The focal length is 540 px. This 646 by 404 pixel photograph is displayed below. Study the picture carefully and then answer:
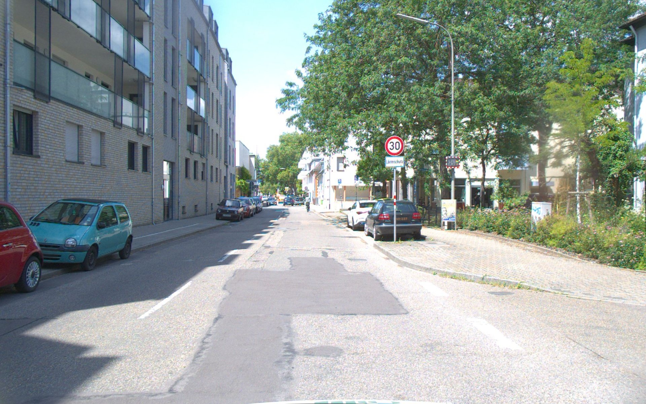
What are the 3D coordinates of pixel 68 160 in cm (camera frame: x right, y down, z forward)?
(-874, -123, 1830)

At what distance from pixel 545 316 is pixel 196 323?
4.53 m

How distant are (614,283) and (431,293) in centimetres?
352

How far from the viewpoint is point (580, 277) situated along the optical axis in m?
10.3

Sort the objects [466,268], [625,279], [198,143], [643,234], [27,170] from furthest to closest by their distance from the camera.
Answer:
1. [198,143]
2. [27,170]
3. [643,234]
4. [466,268]
5. [625,279]

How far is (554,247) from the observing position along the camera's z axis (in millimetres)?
14896

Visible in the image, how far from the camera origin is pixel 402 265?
12876 mm

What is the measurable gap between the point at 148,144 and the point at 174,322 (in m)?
21.4

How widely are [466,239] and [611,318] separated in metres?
11.2

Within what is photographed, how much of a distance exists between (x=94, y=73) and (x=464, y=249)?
18.8 m

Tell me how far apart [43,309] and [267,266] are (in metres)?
5.12

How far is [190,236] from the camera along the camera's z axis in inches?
897

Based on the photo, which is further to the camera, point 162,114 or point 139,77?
point 162,114

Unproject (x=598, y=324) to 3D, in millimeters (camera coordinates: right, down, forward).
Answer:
(3381, 1496, 6813)

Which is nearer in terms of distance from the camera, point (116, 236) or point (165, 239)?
point (116, 236)

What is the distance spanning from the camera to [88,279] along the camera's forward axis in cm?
1066

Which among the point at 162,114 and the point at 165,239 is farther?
the point at 162,114

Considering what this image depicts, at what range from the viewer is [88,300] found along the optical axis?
8.41 meters

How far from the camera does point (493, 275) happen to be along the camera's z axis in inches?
410

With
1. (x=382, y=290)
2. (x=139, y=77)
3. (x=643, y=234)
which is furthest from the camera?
(x=139, y=77)

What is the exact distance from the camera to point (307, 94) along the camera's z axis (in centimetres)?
3062

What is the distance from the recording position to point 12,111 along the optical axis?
14.5m

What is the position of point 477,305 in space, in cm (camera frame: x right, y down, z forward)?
(216, 147, 783)
